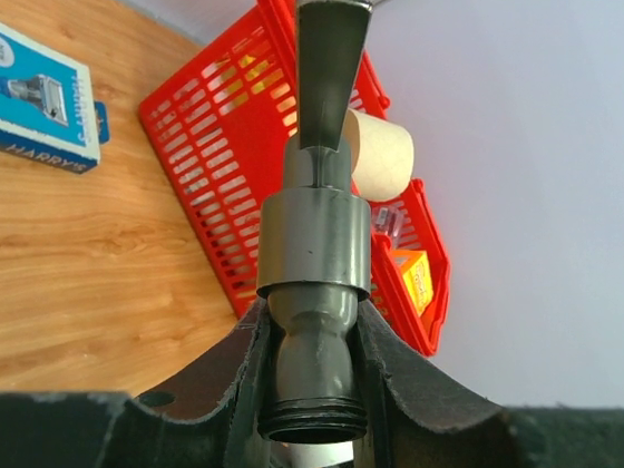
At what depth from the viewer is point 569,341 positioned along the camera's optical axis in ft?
2.445

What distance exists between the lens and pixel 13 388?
36.9cm

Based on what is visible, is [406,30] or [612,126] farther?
[406,30]

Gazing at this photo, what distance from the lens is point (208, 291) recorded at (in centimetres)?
62.1

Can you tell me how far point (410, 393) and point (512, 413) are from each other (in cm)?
4.4

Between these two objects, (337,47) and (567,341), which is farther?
(567,341)

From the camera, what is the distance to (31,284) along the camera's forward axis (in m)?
0.411

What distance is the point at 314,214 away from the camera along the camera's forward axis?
118 millimetres

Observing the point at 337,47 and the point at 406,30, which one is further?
the point at 406,30

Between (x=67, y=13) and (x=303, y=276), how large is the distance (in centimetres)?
59.1

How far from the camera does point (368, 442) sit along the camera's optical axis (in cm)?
9.5

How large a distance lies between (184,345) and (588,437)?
55.1 cm

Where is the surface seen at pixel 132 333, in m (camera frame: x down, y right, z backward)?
(0.102, -0.183, -0.488)

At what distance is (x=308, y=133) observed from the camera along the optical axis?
0.402ft

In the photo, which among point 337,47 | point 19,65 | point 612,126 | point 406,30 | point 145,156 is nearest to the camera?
point 337,47

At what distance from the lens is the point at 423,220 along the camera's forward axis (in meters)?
0.788

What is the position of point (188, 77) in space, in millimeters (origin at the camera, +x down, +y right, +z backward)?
(-179, -141, -556)

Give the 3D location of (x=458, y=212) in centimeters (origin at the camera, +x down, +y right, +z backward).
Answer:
(-3.6, 24.9, -81.7)

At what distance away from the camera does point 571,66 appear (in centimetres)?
74.4

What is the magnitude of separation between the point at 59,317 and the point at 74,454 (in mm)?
449

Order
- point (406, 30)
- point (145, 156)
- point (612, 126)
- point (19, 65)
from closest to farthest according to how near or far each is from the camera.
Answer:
point (19, 65) → point (145, 156) → point (612, 126) → point (406, 30)

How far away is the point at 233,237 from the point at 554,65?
0.570 m

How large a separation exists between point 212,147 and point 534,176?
20.15 inches
